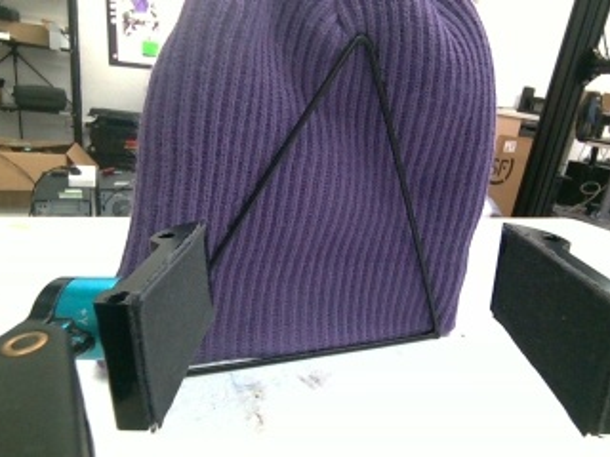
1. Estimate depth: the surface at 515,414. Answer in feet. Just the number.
0.7
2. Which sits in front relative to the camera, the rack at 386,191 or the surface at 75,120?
rack at 386,191
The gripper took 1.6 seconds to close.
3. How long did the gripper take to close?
1.6 seconds
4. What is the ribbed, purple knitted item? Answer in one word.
beanie
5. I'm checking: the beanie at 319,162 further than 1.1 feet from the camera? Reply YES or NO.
NO.
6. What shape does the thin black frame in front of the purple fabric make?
a triangle
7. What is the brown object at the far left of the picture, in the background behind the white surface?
a cardboard box
